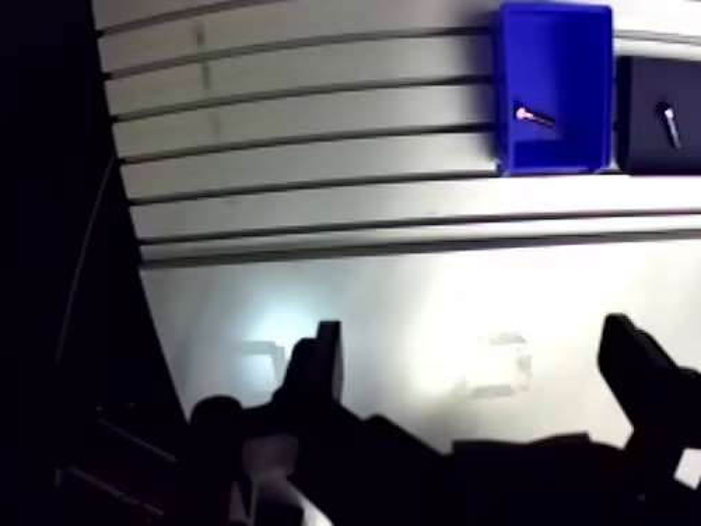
If you measured straight from the shallow black tray located at (x=698, y=153) to the bench located at (x=347, y=280) with a ruler, what would you get? Answer in m.
About 0.427 m.
Can you tell how far the blue bin located at (x=554, y=58) is from the camera? Answer in m.
It's about 0.483 m away.
depth from camera for the bolt located at (x=536, y=118)
Answer in m.
The camera is 0.501 m from the bolt located at (x=536, y=118).
At what distance from the camera does the bench located at (x=347, y=280) appear? Answer in m.
The depth is 0.594 m.
What's the length of the vector from point (x=421, y=81) to the blue bin located at (x=554, y=58)? Answer in m.
Straight line: 0.138 m.
I'm wondering how far the bolt located at (x=536, y=118) is from point (x=153, y=185). Answer in m.
Roughly 0.420 m.
